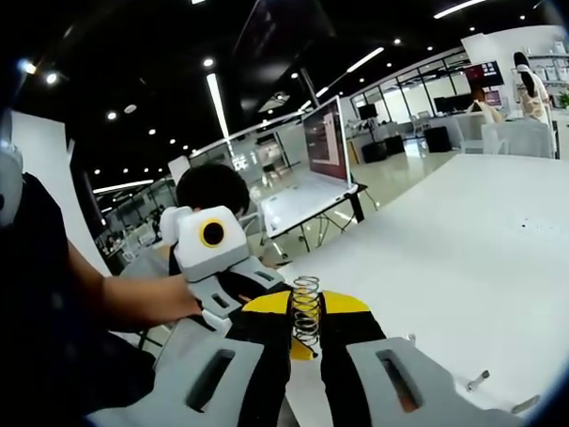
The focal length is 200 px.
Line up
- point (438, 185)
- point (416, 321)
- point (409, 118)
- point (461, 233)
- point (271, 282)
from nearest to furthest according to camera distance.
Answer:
point (271, 282) → point (416, 321) → point (461, 233) → point (438, 185) → point (409, 118)

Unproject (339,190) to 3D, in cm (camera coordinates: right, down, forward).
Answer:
(14.8, -6.2, 52.2)

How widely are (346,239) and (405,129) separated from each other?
578.1 cm

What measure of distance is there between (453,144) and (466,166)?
4.14 m

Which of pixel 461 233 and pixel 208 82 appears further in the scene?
pixel 208 82

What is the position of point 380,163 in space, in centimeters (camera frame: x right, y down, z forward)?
(242.9, -127.0, 454.0)

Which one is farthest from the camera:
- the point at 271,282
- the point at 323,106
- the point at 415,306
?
the point at 323,106

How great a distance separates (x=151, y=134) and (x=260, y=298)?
4.81m

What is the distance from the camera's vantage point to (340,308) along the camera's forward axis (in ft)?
0.28

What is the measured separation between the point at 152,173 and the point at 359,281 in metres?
6.37

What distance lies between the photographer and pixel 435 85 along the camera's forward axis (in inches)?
134.53

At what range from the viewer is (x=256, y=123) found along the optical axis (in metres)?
5.43

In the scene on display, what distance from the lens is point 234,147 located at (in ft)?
17.37

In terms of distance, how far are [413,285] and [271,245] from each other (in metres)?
2.38

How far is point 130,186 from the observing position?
178.10 inches

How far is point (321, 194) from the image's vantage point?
56.6cm

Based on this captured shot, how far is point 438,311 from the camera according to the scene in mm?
223

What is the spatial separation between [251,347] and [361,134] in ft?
18.82

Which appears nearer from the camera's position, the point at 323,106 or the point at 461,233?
the point at 461,233

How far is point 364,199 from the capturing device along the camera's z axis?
2917 millimetres

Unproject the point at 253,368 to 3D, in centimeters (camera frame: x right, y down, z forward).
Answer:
(-1.0, 4.7, 4.7)

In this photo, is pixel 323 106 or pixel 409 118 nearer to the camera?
pixel 323 106

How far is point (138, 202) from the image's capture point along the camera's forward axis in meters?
4.71
